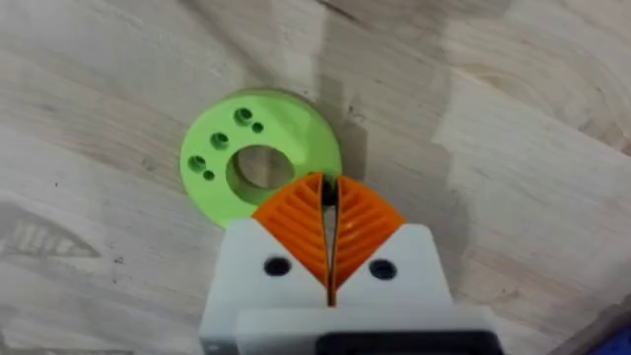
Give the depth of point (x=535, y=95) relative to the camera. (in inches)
7.7
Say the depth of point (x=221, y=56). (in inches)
7.5
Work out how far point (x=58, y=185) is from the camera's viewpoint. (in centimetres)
22.6
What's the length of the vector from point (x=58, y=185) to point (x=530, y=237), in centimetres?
30.5
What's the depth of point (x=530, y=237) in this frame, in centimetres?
23.7
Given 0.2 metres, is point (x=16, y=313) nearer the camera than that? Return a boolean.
false
